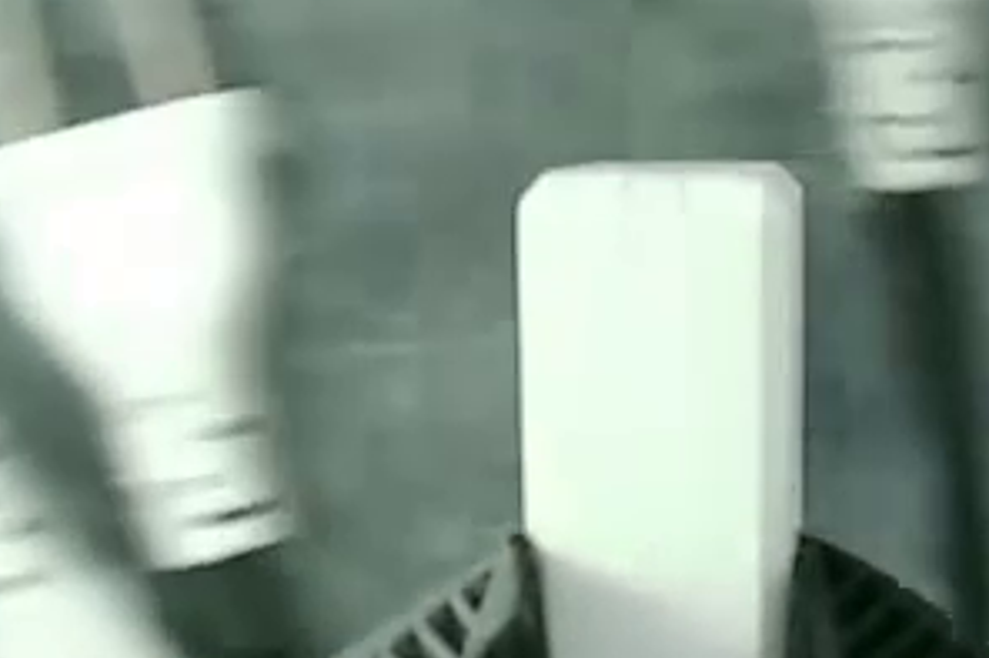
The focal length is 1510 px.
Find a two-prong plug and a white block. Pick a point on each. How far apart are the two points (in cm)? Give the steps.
Two-prong plug: at (125, 325), depth ≈ 13.0 cm
White block: at (656, 425), depth ≈ 11.8 cm
Difference across the image ≈ 4.6 cm
Depth difference = 13.0 - 11.8 = 1.2 cm
Distance = √(difference across the image² + depth difference²) = √(4.6² + 1.2²) = 4.8 cm
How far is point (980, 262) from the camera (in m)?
0.139
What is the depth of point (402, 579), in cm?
13.7
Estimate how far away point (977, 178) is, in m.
0.137
